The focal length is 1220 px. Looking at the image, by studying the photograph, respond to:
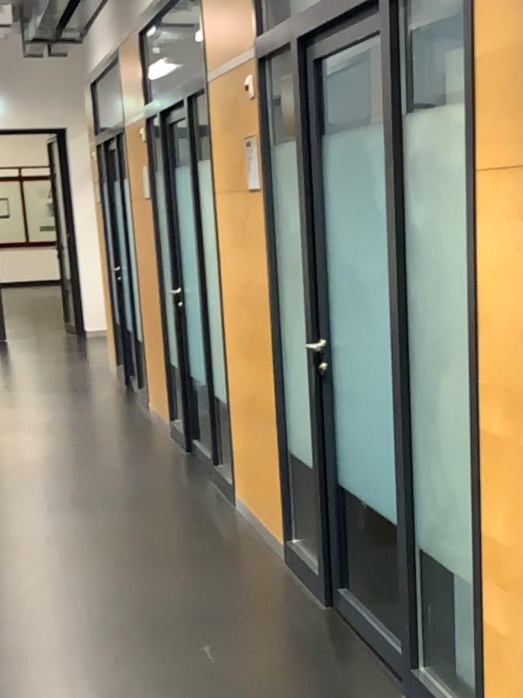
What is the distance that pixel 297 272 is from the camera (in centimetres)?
491

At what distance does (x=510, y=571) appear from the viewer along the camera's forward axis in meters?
2.81

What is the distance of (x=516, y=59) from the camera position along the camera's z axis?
101 inches

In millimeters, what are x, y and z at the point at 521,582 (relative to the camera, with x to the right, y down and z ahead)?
(606, 542, 2774)

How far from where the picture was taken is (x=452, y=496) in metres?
3.32

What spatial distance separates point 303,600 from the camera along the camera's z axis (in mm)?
4650

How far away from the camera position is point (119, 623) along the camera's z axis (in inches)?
176

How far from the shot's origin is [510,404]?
277 centimetres

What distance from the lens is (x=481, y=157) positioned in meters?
2.67

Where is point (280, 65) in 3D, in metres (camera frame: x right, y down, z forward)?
(0.08, -1.10, 4.94)

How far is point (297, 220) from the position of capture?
4.90 metres

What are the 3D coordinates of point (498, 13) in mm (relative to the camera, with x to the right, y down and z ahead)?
(496, -695, 2602)
